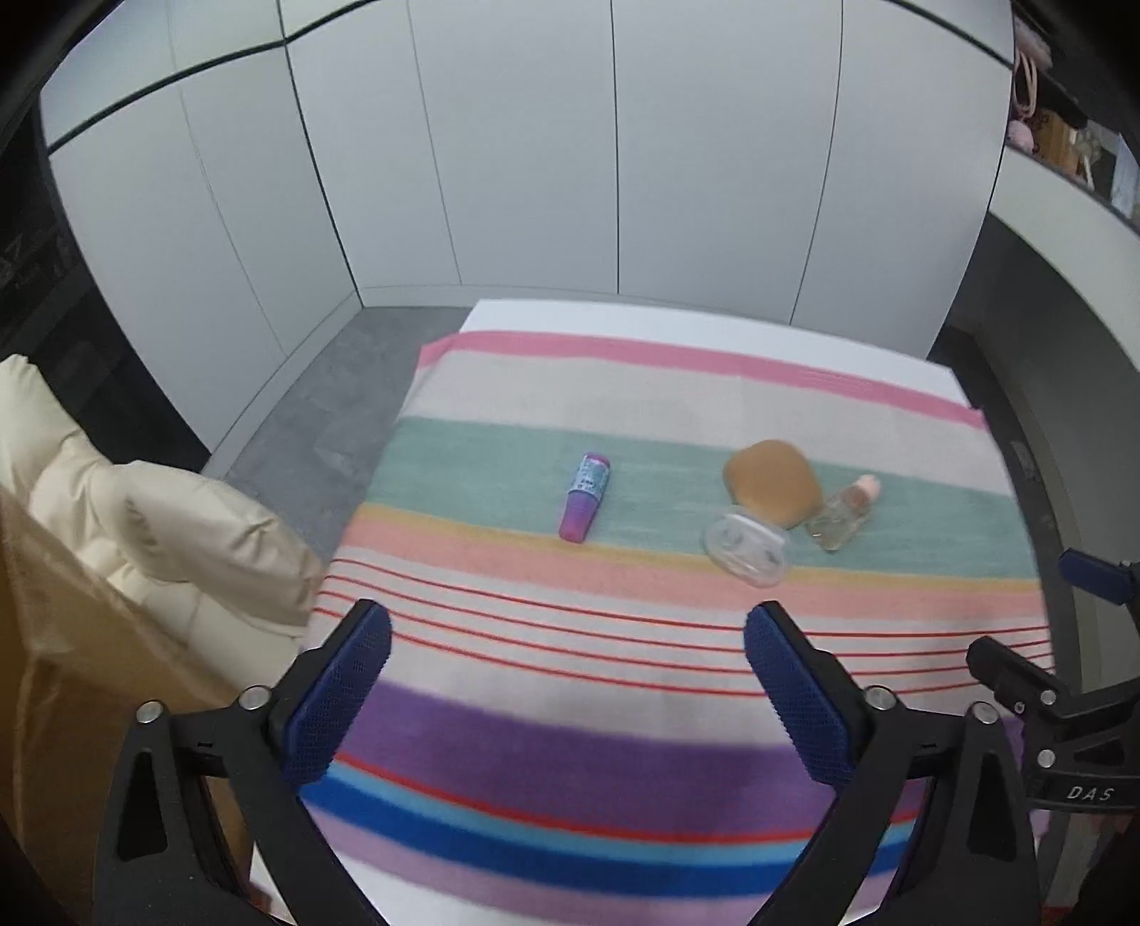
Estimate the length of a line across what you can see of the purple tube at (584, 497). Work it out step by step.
Real size ≈ 5.7 cm
Opposite edges: (567, 540), (601, 456)
Apparent size = √((601 - 567)² + (540 - 456)²) = 91 px
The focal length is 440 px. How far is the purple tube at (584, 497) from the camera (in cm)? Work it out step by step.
Distance = focal length · real size / apparent size = 440 · 5.7 / 91 = 27.6 cm
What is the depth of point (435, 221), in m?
1.020
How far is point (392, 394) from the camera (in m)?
1.044
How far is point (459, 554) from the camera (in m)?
0.256
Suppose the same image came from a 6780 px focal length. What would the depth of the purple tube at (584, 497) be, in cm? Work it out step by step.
Distance = focal length · real size / apparent size = 6780 · 5.7 / 91 = 424.7 cm
